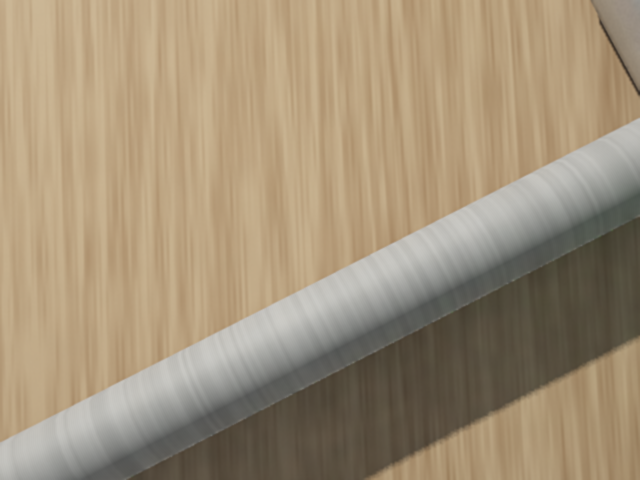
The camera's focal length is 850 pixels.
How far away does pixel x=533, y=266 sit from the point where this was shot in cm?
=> 23.4
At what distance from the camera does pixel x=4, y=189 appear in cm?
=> 25.4
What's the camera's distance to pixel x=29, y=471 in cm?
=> 22.3
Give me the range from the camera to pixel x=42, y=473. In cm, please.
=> 22.3
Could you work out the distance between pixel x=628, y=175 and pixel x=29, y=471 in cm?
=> 17.9
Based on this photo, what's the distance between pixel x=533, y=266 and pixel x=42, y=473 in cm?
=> 14.3
